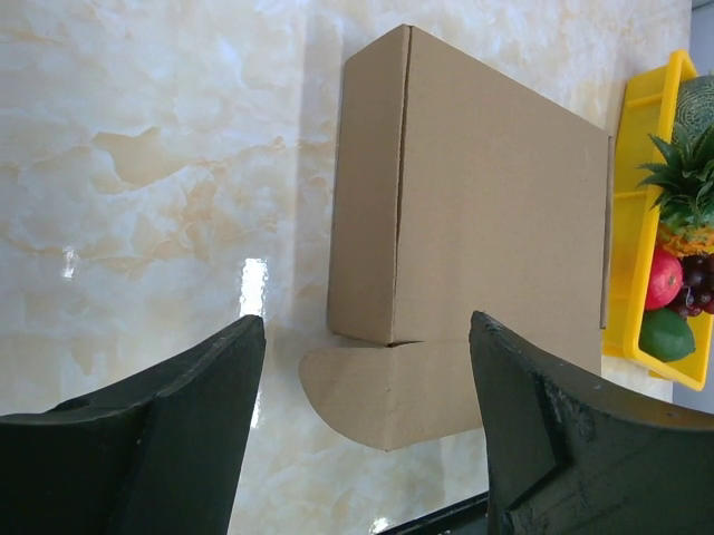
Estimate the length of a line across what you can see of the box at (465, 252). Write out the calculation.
Actual size ~ 24.1 cm
Edge pixels: (439, 436), (493, 69)
Apparent size = sqrt((493 - 439)**2 + (436 - 69)**2) = 371 px
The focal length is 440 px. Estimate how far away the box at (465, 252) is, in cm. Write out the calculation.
Distance from the camera = focal length * actual size / apparent size = 440 * 24.1 / 371 = 28.6 cm
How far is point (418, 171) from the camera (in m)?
0.25
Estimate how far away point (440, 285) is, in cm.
26.2
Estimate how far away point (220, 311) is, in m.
0.25
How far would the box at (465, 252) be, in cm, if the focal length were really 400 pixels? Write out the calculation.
Distance from the camera = focal length * actual size / apparent size = 400 * 24.1 / 371 = 26.0 cm
